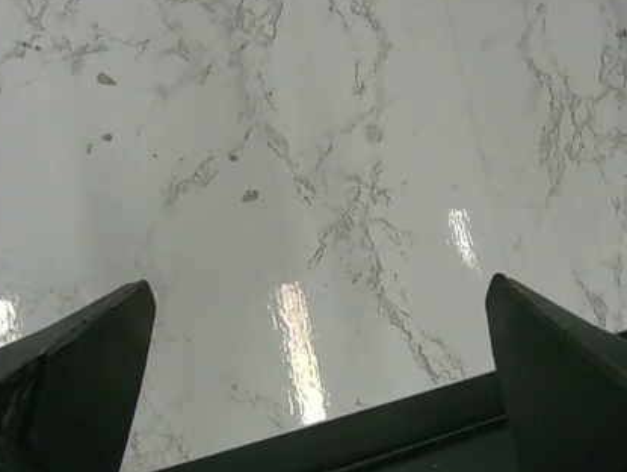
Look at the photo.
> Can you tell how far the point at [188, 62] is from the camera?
It's about 0.350 metres away.
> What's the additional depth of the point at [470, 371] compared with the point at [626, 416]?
Roughly 0.305 metres.
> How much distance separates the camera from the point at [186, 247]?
Somewhere near 0.338 metres.
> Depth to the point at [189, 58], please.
0.350 metres, roughly.
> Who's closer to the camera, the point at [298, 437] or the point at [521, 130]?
The point at [298, 437], by the look of it.
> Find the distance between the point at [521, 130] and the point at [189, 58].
~0.238 metres
